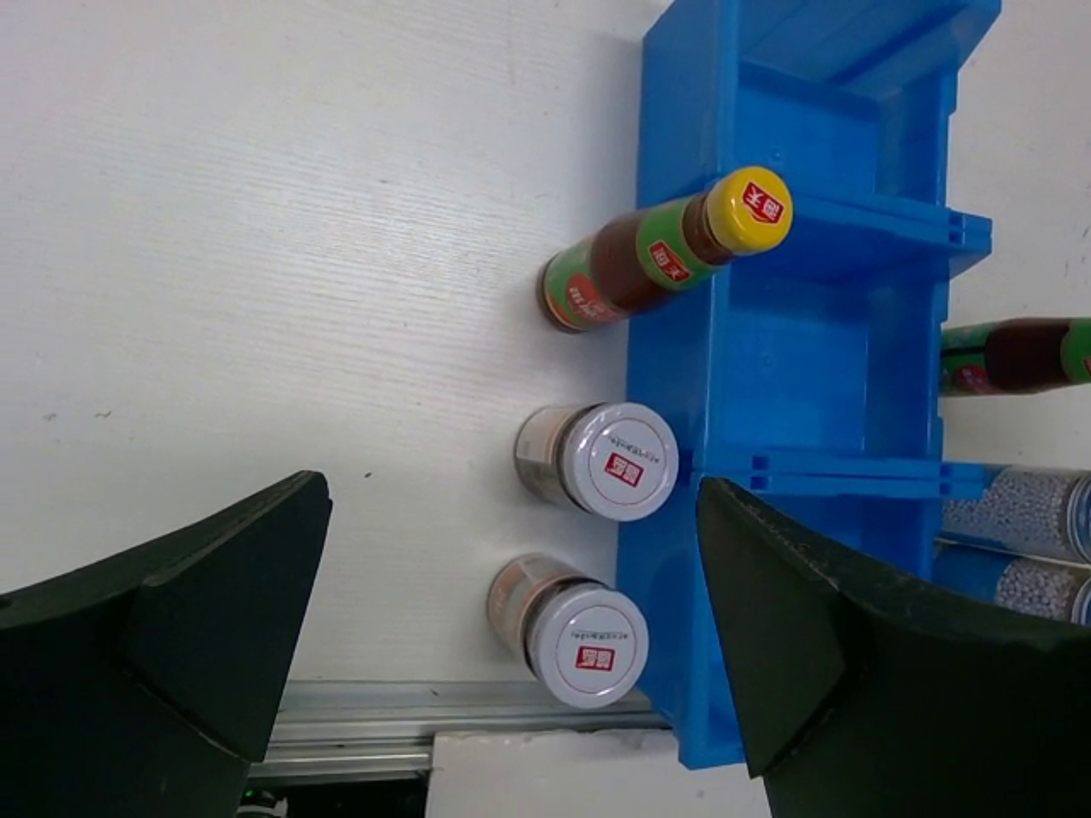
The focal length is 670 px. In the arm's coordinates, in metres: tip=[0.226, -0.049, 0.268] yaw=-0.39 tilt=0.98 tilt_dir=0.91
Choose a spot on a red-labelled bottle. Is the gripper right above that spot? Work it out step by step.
Red-labelled bottle: pixel (634, 278)
Going straight down, the gripper lands at: (363, 462)
Gap right in the picture ~ 0.112 m
Gap up in the picture ~ 0.091 m
Picture right, in the arm's axes = (cos(yaw), sin(yaw)) = (cos(-0.39), sin(-0.39)) = (0.925, -0.380)
Picture up, in the arm's axes = (-sin(yaw), cos(yaw)) = (0.380, 0.925)
Move = gap right * picture right + gap up * picture up = 0.112 * (0.925, -0.380) + 0.091 * (0.380, 0.925) = (0.138, 0.042) m
Target = tip + move = (0.226, -0.049) + (0.138, 0.042) = (0.364, -0.007) m
Distance to move = sqrt(0.138**2 + 0.042**2) = 0.144 m
Lined up (within 0.02 m)? 0.144 >= 0.02, so no
